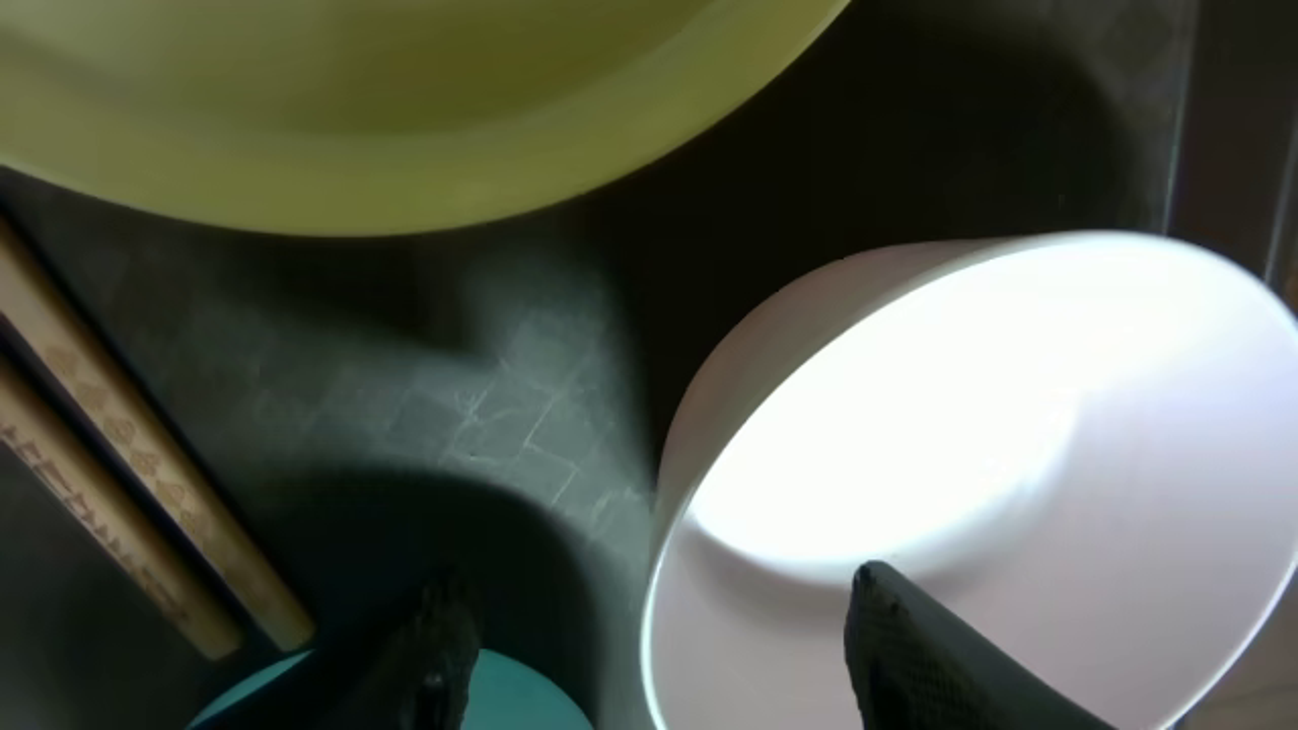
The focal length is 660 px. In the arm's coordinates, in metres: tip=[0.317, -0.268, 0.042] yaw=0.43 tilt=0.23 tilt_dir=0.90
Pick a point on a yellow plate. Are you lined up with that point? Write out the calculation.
Yellow plate: at (327, 118)
Spot straight below the gripper: (647, 600)
Gap right in the image ≈ -0.044 m
Gap up in the image ≈ 0.064 m
Image right, in the arm's axes = (cos(yaw), sin(yaw)) = (cos(0.43), sin(0.43)) = (0.909, 0.417)
Image up, in the arm's axes = (-sin(yaw), cos(yaw)) = (-0.417, 0.909)
Move = gap right * image right + gap up * image up = -0.044 * (0.909, 0.417) + 0.064 * (-0.417, 0.909) = (-0.067, 0.040) m
Goal = tip + move = (0.317, -0.268) + (-0.067, 0.040) = (0.250, -0.228) m
Length of the move = sqrt((-0.067)^2 + 0.040^2) = 0.078 m
Lined up (within 0.02 m)? 0.078 >= 0.02, so no
